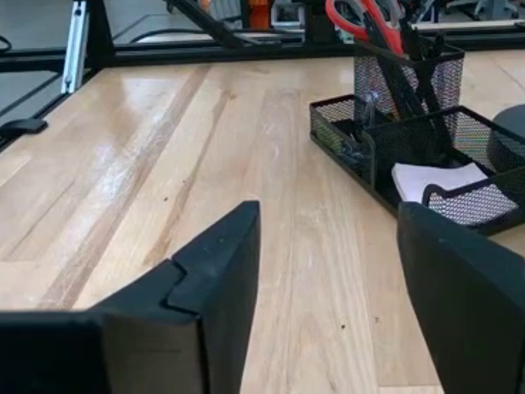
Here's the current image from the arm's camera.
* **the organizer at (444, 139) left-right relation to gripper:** right
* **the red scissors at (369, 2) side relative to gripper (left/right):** right
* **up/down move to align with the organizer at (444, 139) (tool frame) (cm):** 8.7 down
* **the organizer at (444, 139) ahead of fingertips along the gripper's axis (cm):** 28.6
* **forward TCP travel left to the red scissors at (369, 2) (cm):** 36.3
